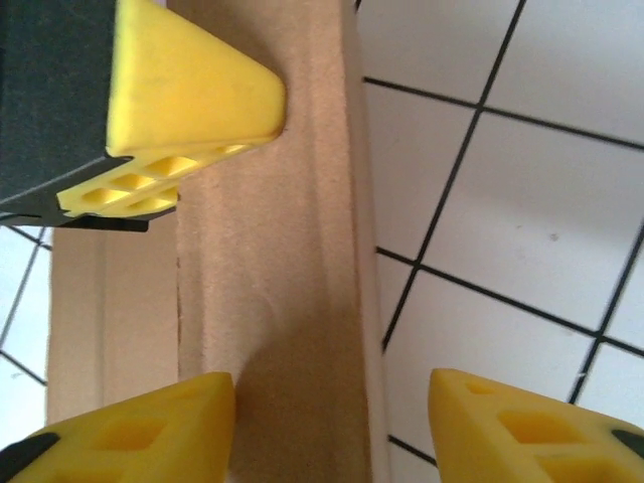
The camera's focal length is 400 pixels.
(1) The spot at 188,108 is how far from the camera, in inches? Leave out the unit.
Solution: 3.3
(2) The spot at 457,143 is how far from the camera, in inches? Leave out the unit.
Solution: 9.3
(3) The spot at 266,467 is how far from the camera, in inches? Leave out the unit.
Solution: 3.6
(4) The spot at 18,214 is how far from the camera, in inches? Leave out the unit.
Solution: 3.8
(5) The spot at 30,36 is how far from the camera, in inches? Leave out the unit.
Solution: 3.3
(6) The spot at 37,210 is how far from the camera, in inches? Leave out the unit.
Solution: 3.9
